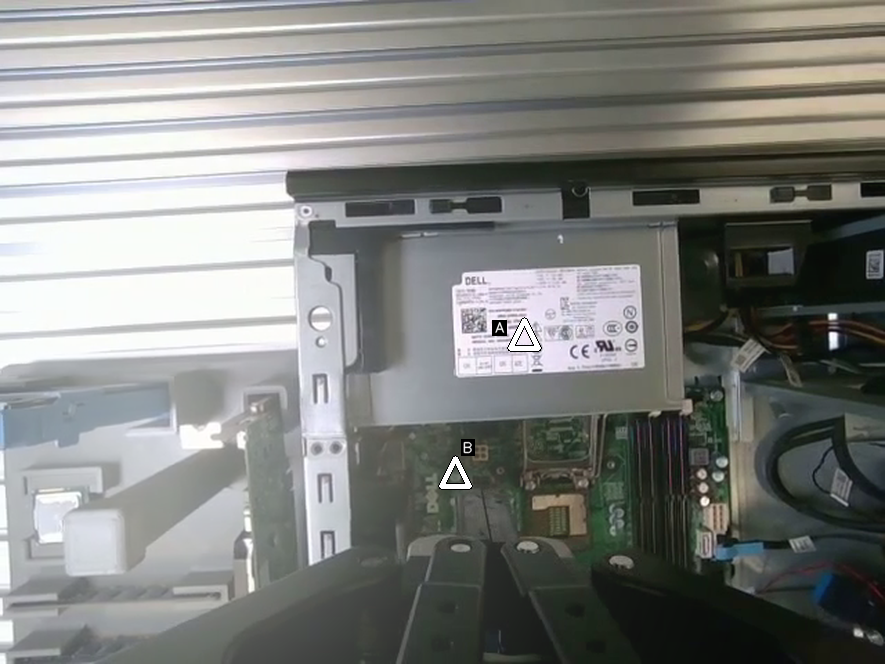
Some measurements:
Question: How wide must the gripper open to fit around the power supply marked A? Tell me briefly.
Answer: It measures about 3.1 inches.

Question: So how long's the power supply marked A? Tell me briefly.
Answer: 4.7 inches, roughly.

